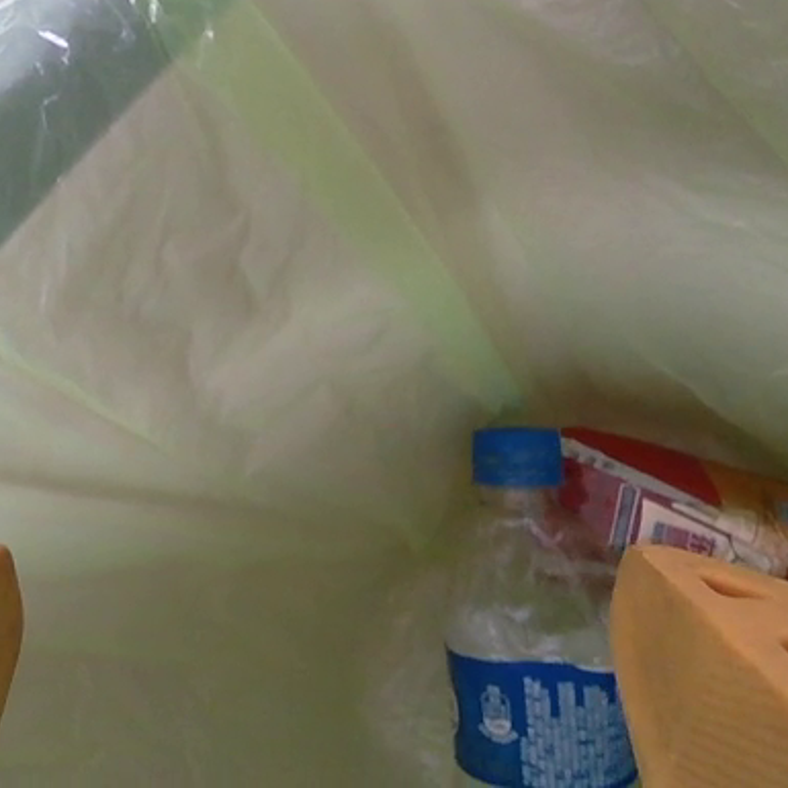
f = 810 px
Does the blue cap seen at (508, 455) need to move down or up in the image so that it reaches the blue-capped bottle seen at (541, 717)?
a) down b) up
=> a)
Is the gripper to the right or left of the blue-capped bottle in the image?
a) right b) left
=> b)
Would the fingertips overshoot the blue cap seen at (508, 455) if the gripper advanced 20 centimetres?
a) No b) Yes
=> b)
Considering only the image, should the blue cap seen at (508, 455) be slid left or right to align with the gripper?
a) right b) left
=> b)
